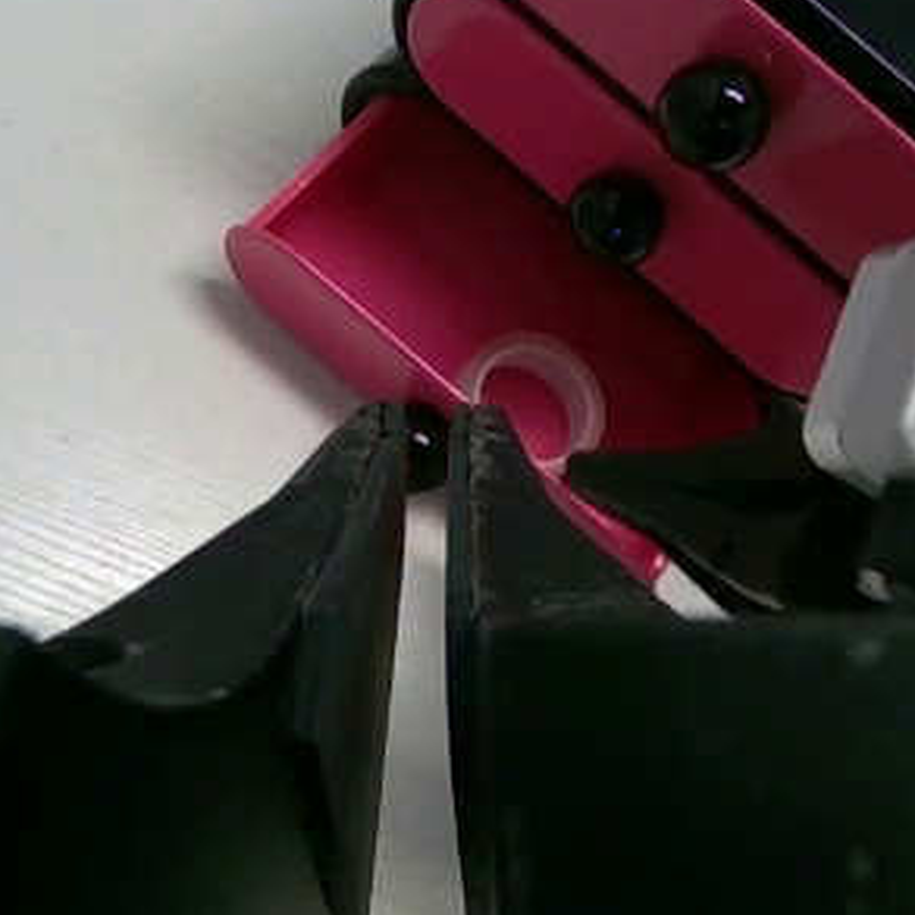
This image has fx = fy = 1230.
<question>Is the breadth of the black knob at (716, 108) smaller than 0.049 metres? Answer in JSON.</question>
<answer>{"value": true}</answer>
